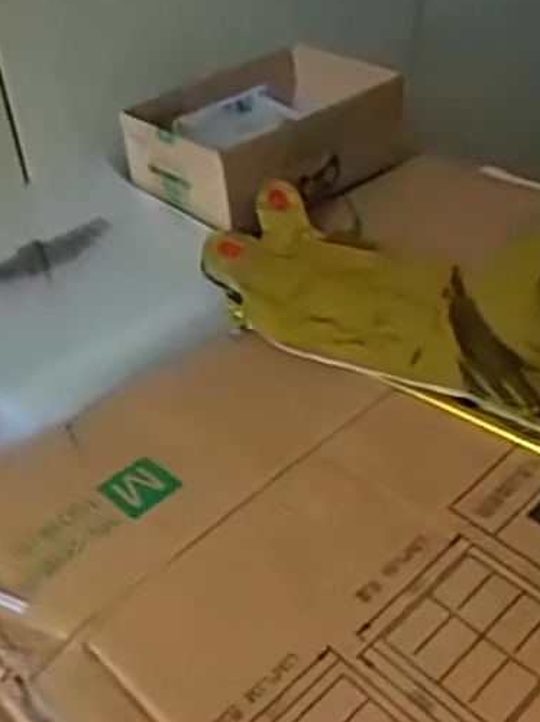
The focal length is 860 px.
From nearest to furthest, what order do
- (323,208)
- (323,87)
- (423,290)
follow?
(423,290) < (323,208) < (323,87)

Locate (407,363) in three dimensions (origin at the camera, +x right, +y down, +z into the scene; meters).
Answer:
(0.082, 0.002, 0.515)

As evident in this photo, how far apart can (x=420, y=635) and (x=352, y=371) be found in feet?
0.575

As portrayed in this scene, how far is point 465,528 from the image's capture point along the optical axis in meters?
0.425

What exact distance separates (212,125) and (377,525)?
408 mm

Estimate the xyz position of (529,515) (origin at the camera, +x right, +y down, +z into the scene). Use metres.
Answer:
(0.129, 0.077, 0.431)

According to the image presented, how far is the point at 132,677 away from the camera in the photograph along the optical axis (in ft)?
1.204

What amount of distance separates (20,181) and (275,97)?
0.234m

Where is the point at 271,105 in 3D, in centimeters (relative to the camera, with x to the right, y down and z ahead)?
(0.1, -21.7, 74.5)

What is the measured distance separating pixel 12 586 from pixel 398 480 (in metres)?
0.200

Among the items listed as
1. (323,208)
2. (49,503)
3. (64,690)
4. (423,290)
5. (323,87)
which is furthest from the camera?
(323,87)

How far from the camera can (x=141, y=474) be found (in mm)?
459

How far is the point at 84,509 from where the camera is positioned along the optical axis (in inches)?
17.29

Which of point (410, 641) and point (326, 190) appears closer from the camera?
point (410, 641)

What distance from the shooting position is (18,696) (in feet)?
1.190

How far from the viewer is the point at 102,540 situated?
0.424 m

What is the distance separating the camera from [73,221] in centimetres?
71.0

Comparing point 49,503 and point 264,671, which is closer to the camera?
point 264,671

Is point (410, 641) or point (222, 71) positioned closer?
point (410, 641)

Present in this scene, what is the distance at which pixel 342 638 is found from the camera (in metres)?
0.377

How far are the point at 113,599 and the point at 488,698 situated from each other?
0.171 meters

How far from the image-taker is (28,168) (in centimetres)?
68.7

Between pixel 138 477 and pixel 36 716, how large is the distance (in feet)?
0.450
